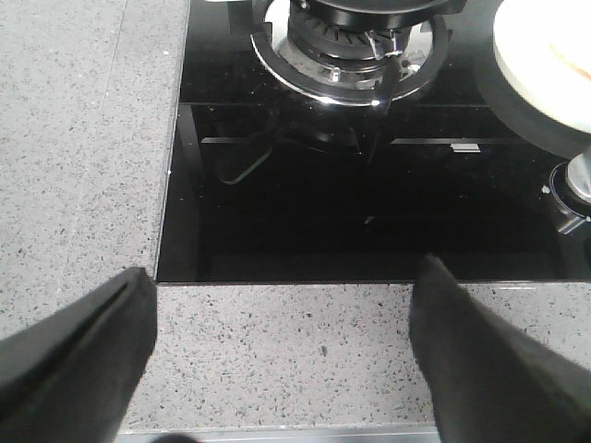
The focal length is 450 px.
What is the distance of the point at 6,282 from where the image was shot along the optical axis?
29.4 centimetres

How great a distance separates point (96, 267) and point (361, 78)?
25.0 cm

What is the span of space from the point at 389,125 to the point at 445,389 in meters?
0.297

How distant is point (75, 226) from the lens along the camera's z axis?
31.5 centimetres

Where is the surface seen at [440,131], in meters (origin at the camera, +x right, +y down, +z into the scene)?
(0.118, -0.057, 0.371)

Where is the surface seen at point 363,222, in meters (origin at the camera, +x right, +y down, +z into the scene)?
(0.048, 0.016, 0.325)

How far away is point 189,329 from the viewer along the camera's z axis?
28.3cm

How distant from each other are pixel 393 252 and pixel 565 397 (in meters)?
0.251

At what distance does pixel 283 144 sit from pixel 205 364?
0.171 metres

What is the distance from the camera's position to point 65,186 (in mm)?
330

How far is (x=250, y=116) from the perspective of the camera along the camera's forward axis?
369mm

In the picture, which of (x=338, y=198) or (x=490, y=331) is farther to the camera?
(x=338, y=198)

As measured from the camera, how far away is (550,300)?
306 millimetres

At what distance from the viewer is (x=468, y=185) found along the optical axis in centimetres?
34.6

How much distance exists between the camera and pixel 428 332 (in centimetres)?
10.4

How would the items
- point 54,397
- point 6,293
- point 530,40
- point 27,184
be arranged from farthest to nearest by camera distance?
point 530,40 > point 27,184 > point 6,293 > point 54,397

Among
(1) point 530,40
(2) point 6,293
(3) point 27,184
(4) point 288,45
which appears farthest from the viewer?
(1) point 530,40

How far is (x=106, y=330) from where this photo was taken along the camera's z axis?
8.4 centimetres

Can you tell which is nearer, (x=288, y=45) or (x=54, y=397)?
(x=54, y=397)

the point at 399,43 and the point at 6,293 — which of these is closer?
the point at 6,293

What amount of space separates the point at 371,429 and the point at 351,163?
18.3 centimetres

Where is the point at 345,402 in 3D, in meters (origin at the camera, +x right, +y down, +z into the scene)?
(0.029, 0.118, 0.266)

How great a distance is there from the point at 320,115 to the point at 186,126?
10.8cm
